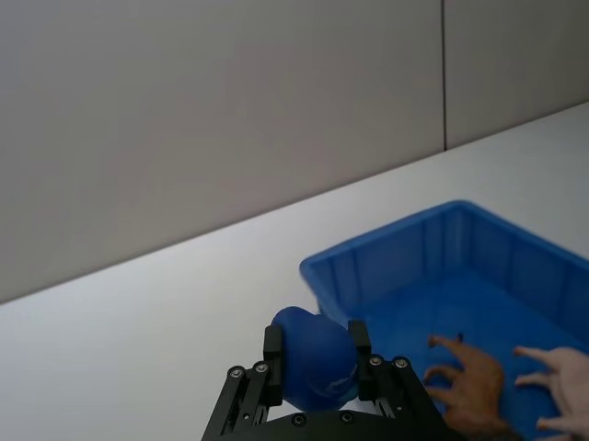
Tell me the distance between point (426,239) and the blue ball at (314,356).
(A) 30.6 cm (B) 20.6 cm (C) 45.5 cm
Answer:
(B) 20.6 cm
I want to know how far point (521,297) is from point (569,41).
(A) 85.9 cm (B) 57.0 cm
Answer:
(B) 57.0 cm
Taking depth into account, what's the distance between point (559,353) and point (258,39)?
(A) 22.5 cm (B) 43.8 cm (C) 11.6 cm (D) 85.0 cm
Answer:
(B) 43.8 cm
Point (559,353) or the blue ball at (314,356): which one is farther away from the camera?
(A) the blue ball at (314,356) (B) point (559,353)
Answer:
(B) point (559,353)
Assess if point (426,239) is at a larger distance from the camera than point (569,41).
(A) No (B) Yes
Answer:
(A) No
